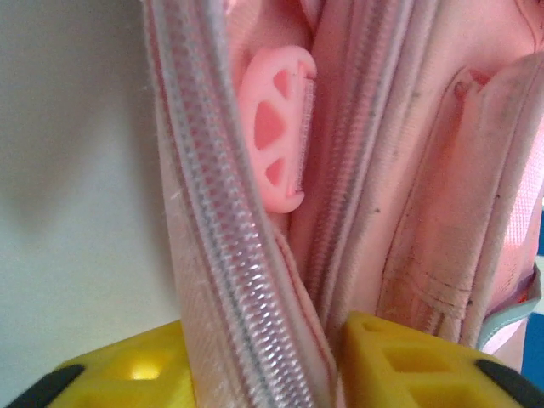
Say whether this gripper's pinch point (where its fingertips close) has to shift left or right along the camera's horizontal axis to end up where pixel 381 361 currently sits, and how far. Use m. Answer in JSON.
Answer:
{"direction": "right", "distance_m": 0.019}

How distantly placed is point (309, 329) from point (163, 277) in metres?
0.055

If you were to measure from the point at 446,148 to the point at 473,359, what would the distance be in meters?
0.066

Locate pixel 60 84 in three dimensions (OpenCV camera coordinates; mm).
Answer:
(-46, -26, 72)

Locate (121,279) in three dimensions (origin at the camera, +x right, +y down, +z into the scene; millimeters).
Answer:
(-42, 21, 94)

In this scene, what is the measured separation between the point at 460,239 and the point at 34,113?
0.377 feet

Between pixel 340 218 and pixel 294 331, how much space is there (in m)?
0.033

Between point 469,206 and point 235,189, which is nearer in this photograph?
point 235,189

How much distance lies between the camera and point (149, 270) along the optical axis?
10.0cm

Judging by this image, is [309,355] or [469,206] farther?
[469,206]

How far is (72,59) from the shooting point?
0.073 meters

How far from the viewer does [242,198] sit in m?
0.061

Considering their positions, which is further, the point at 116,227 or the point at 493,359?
the point at 116,227

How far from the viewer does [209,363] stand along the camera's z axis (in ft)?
0.206

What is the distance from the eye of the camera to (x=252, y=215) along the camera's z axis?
2.44 inches

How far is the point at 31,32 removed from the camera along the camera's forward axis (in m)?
0.066

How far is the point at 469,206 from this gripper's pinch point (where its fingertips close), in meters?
0.067

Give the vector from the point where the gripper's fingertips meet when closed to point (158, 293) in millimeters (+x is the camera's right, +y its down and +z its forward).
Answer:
(-37, -7, 11)

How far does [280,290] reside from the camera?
6.5cm

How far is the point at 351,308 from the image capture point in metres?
0.089

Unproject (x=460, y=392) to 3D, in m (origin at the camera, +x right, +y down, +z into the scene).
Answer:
(0.033, 0.033, 0.058)

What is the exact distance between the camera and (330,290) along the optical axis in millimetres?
87
